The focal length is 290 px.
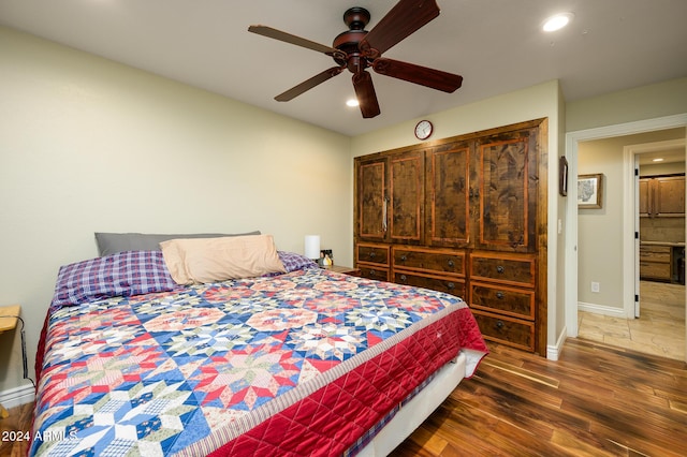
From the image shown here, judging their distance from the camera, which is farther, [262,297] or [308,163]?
[308,163]

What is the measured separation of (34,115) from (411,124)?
3.45m

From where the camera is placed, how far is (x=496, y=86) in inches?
106

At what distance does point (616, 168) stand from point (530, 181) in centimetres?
203

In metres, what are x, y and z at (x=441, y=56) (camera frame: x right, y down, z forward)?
(0.76, -1.33, 2.20)

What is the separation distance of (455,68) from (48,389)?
2.98 meters

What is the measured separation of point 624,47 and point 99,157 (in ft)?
13.2

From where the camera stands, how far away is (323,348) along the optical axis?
1.12 meters

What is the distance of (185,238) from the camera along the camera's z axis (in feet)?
7.95

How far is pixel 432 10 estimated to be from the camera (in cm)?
126

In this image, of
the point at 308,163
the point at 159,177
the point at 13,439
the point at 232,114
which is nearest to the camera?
the point at 13,439

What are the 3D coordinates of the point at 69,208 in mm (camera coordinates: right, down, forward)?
(-2035, -147, 2123)

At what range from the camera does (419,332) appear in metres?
1.45

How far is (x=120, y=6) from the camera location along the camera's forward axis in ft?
5.65

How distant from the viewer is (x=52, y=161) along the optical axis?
2.05m

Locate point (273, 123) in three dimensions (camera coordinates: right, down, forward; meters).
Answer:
(-0.82, -1.22, 3.35)

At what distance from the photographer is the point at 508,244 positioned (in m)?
2.81

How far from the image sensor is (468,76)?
2.52 metres

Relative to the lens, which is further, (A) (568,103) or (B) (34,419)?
(A) (568,103)

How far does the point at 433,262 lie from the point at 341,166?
6.19ft

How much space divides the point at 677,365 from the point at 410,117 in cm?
343

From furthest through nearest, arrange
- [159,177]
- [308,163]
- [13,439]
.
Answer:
[308,163], [159,177], [13,439]

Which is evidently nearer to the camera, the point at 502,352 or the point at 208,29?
the point at 208,29
